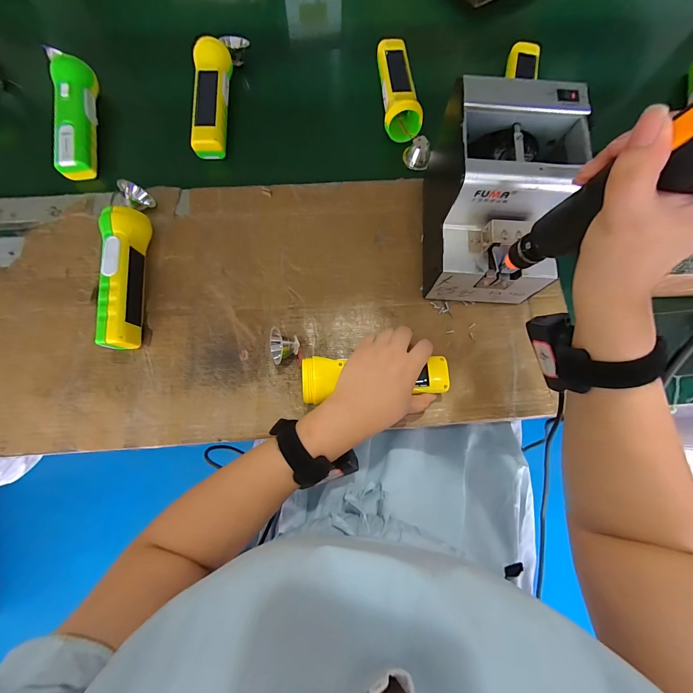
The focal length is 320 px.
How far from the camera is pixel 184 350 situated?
388 millimetres

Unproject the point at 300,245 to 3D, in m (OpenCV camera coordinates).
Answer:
(-0.061, -0.134, 0.422)

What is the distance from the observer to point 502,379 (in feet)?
1.261

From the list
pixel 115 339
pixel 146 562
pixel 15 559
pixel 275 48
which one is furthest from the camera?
pixel 15 559

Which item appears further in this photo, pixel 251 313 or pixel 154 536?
pixel 251 313

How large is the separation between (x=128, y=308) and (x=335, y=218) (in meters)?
0.278

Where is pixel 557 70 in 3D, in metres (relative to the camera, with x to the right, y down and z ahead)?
(0.451, -0.589, 0.676)

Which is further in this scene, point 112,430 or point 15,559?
point 15,559

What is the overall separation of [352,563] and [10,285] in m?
0.516

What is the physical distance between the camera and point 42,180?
0.588 meters

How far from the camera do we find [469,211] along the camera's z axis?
1.105ft

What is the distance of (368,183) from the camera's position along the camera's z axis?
44.7 centimetres

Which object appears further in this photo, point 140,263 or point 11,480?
point 11,480

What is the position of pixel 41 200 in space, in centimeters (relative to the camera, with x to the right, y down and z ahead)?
(-40.6, -19.5, 42.2)

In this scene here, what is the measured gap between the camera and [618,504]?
0.822 ft

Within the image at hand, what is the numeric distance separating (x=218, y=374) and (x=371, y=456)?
0.224 meters

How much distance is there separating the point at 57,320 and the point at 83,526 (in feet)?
4.025

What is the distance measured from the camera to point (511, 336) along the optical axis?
15.63 inches

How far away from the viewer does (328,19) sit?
0.703 meters

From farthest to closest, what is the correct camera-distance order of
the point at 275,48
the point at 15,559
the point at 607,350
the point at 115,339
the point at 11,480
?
the point at 15,559 > the point at 11,480 > the point at 275,48 > the point at 115,339 > the point at 607,350

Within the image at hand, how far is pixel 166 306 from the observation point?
39.8cm

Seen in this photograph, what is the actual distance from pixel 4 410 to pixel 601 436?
61.2 centimetres

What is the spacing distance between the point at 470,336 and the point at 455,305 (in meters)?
0.045
